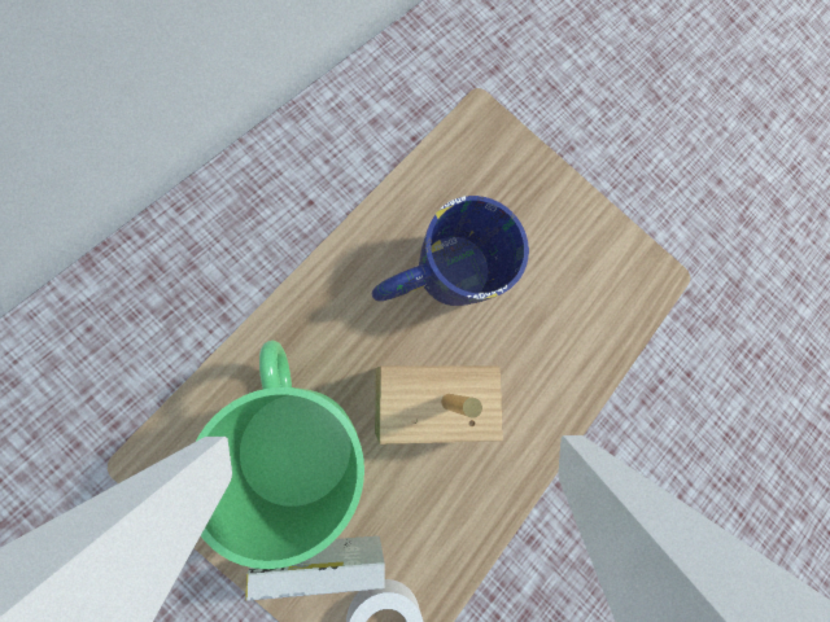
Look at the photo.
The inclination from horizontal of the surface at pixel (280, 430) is 0°.
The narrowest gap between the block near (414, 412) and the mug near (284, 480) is 1.2 centimetres.
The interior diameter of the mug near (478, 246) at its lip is 6.4 centimetres.
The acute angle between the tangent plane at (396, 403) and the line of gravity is 90°.
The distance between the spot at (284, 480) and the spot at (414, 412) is 10.9 centimetres.
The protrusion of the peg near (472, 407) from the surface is 5.3 centimetres.
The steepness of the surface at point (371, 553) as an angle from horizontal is 90°.
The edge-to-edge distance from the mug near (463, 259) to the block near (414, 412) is 4.4 centimetres.
